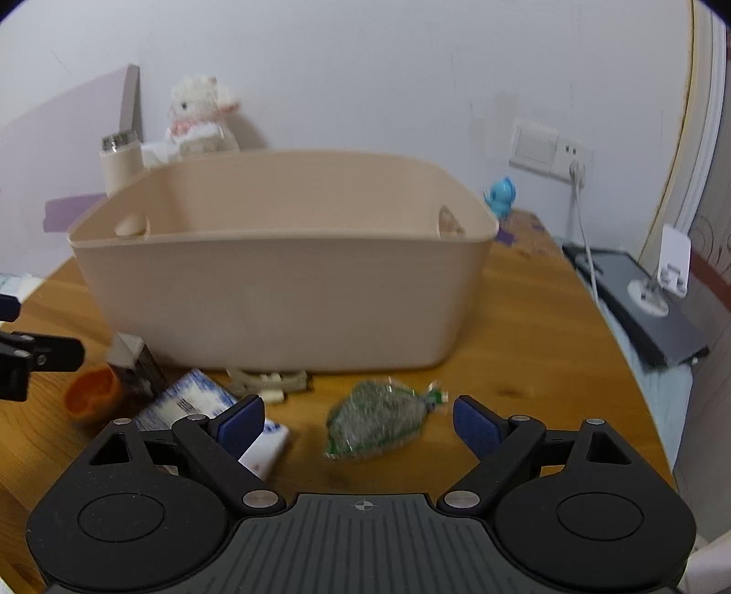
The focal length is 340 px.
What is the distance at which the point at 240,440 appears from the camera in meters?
0.103

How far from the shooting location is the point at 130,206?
0.244 m

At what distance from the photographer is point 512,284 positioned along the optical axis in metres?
0.368

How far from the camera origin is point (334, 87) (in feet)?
1.645

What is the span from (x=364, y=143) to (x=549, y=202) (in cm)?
37.9

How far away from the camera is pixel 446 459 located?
19.8 centimetres

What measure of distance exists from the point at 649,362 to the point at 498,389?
0.354 m

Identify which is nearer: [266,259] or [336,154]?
[266,259]

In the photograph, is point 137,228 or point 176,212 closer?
point 137,228

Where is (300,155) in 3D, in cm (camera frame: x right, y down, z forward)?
(-6.6, -16.7, 31.4)

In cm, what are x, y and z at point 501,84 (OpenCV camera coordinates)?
(23.8, -41.0, 45.6)

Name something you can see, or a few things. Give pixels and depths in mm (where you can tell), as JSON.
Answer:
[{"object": "green-grey bagged scrubber", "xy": [377, 421], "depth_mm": 190}, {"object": "beige plastic bin", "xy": [283, 293], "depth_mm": 183}, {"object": "dark tablet", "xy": [664, 333]}, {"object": "blue figurine", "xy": [500, 197], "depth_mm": 514}]

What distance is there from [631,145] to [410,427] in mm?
704

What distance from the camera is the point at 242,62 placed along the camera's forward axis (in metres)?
0.473

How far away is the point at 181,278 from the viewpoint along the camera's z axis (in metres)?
0.170

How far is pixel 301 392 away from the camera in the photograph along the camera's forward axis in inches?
9.06

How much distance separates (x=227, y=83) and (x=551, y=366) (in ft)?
2.286

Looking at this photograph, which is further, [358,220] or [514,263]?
[514,263]
